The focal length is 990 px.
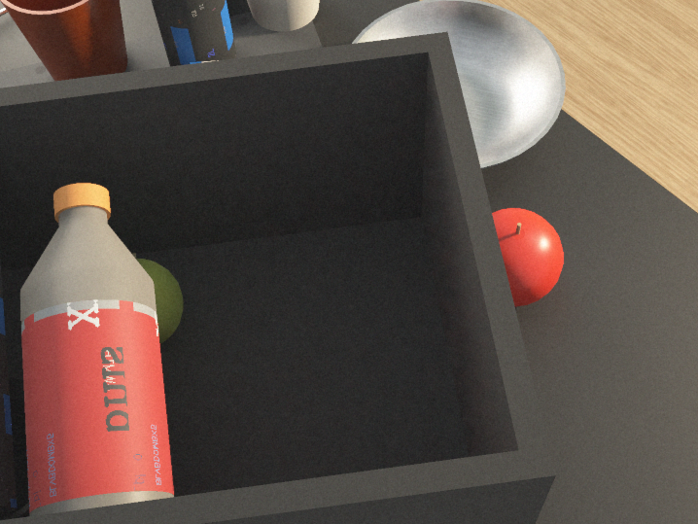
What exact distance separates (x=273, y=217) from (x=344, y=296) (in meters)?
0.07

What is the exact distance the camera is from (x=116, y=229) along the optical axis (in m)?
0.66

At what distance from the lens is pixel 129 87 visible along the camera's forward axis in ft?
1.79

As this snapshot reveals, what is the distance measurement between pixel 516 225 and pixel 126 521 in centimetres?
31.3

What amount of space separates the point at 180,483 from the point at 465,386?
18.3 cm

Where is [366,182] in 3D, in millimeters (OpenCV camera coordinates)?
(11, -52, 650)

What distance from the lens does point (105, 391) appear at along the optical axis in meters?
0.48

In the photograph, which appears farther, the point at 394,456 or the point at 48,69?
the point at 48,69

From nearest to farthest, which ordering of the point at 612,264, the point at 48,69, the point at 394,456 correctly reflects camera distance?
the point at 394,456
the point at 612,264
the point at 48,69

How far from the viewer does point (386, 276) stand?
26.42 inches

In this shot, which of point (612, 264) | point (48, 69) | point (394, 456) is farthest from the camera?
point (48, 69)

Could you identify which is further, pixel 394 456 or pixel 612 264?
pixel 612 264

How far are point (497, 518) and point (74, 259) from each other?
246 millimetres

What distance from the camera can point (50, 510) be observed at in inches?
18.16

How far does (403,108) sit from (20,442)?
309 mm

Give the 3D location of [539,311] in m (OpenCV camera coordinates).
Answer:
(0.126, 0.033, 0.656)

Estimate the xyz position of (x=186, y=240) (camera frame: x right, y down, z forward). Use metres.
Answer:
(-0.112, -0.015, 0.682)

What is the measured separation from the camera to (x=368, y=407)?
62.3 cm

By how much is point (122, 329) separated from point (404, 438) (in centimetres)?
20.3

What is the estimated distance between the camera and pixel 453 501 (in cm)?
43.9

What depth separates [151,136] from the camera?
582 millimetres

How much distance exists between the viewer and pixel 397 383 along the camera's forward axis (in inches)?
24.83
